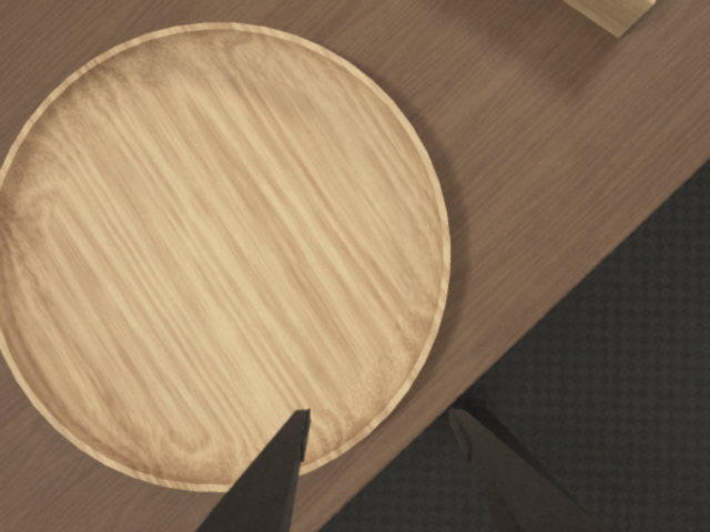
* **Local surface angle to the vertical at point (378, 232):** 90°
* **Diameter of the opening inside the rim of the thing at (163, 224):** 27.1cm
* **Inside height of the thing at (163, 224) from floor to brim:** 2.2cm
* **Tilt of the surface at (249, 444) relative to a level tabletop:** 25°
